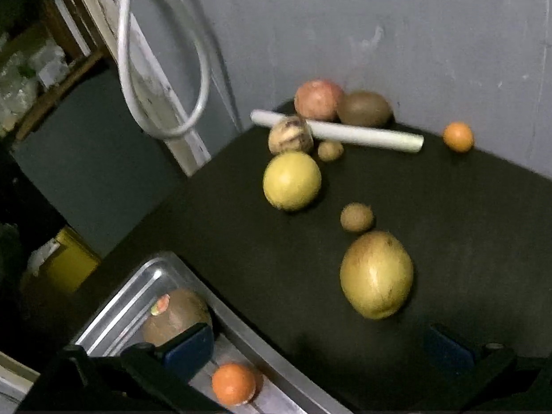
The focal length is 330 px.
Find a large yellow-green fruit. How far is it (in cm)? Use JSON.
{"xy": [377, 275], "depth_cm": 21.5}
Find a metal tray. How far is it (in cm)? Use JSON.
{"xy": [245, 338], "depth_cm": 25.1}
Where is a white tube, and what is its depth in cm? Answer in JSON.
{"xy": [338, 132], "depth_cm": 37.2}
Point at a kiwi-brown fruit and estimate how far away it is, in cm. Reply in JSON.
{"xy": [365, 108], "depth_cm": 36.2}
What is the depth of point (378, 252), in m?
0.220
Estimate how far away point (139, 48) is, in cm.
47.3
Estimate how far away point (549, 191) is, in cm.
27.9
